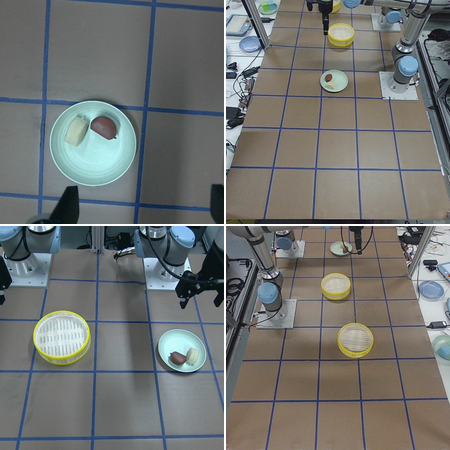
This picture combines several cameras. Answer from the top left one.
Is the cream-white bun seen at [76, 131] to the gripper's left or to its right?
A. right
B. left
B
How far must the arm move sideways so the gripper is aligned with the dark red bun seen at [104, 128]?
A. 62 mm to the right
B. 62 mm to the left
B
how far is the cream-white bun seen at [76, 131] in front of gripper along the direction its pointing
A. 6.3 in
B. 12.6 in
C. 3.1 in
B
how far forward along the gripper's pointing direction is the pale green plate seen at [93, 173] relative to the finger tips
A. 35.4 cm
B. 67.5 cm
A
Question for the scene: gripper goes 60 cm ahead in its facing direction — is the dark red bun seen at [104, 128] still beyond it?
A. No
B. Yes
A
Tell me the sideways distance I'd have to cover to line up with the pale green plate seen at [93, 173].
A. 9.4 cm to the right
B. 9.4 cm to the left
B
